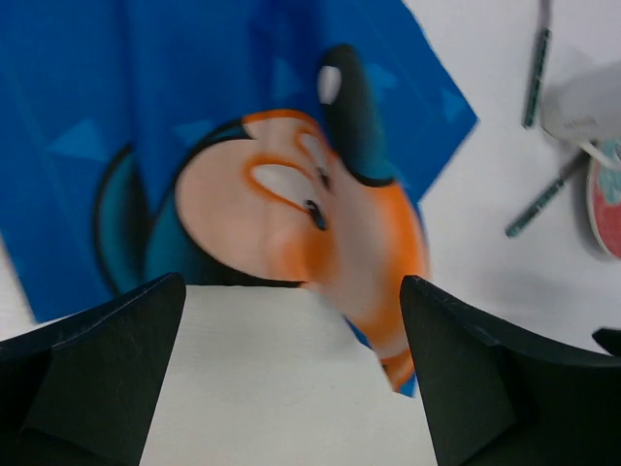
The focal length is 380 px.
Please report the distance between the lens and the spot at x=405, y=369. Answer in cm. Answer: 24.8 centimeters.
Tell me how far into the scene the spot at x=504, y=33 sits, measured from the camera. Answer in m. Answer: 0.428 meters.
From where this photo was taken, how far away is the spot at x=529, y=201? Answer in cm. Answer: 46.9 centimeters.
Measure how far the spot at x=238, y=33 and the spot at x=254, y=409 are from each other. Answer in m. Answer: 0.313 meters.
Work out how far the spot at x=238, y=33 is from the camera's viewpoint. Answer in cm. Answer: 29.6 centimeters.
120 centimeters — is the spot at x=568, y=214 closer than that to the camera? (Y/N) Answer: Y.
